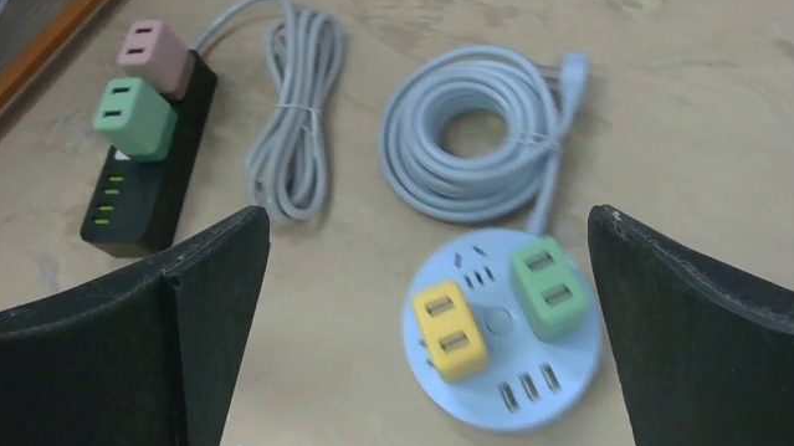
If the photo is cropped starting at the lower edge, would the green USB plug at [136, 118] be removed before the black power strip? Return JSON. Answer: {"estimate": "no"}
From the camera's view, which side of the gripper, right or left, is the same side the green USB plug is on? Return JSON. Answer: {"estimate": "left"}
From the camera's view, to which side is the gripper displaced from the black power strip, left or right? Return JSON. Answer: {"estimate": "right"}
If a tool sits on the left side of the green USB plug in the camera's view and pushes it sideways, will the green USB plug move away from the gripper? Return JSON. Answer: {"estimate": "no"}
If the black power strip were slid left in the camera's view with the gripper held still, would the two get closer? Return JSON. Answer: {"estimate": "no"}
